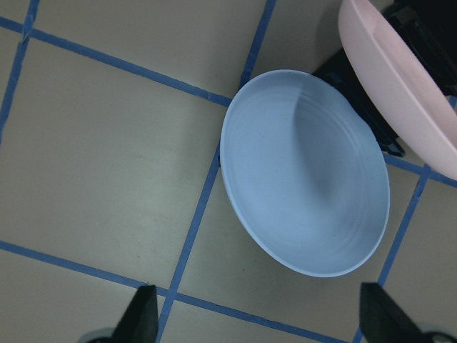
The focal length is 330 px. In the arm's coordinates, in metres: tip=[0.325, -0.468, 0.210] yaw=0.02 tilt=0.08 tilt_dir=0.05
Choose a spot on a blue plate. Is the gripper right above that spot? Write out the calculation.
Blue plate: at (307, 171)
Going straight down, the gripper lands at: (227, 200)
Offset right in the image ≈ 0.085 m
Offset up in the image ≈ 0.035 m
Image right, in the arm's axes = (cos(yaw), sin(yaw)) = (cos(0.02), sin(0.02)) = (1.000, 0.020)
Image up, in the arm's axes = (-sin(yaw), cos(yaw)) = (-0.020, 1.000)
Move = offset right × image right + offset up × image up = 0.085 × (1.000, 0.020) + 0.035 × (-0.020, 1.000) = (0.084, 0.037) m
Target = tip + move = (0.325, -0.468) + (0.084, 0.037) = (0.409, -0.431) m
Length of the move = √(0.084² + 0.037²) = 0.092 m
Lined up (within 0.02 m)? 0.092 ≥ 0.02, so no
